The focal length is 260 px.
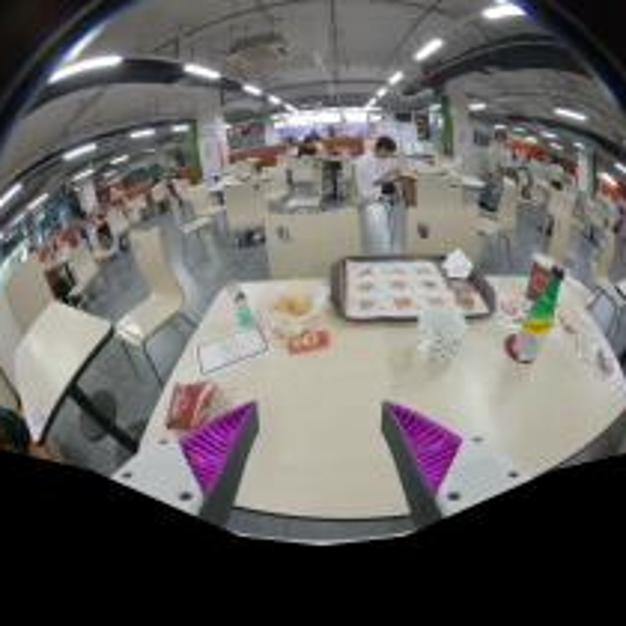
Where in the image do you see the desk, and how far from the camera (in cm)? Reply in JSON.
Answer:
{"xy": [317, 394], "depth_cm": 43.4}

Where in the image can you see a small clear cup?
(460,266)

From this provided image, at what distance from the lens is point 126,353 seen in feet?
4.91

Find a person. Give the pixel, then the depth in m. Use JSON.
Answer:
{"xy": [383, 168], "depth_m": 2.236}

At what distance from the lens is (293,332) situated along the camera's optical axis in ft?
1.77

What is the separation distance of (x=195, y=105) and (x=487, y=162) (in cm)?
771.8

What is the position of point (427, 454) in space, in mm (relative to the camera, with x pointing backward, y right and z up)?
(-87, 46, -58)

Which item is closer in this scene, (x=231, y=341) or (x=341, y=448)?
(x=341, y=448)

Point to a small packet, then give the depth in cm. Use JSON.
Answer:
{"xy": [302, 341], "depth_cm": 53.5}

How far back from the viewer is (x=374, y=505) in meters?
0.27

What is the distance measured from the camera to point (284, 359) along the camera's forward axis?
1.667 feet

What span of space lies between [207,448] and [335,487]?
0.29 metres

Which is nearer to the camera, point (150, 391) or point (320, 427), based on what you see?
point (320, 427)

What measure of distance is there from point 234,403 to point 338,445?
19.9cm

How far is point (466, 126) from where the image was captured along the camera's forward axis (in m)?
4.33

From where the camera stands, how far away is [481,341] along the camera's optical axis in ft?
1.54

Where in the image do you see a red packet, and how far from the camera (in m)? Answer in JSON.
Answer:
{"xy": [189, 406], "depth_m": 0.395}

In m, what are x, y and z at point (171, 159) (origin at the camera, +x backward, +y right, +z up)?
(-5.784, -4.227, 4.463)

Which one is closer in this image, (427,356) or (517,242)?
(427,356)

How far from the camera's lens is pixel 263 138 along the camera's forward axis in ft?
20.38

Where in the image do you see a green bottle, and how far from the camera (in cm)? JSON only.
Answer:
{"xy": [544, 308], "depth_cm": 33.8}

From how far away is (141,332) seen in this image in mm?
1156

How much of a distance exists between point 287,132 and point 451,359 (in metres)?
7.87
